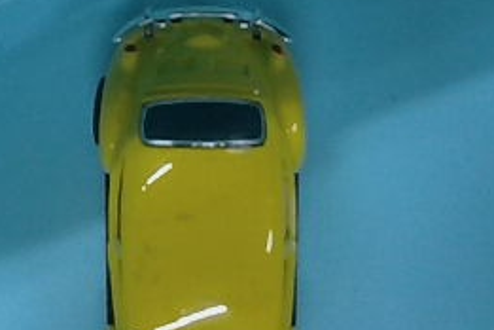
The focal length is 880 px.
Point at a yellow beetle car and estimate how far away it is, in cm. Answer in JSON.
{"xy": [199, 126], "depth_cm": 18.0}
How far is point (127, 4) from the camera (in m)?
0.21
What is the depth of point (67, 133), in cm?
21.8
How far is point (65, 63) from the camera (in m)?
0.22
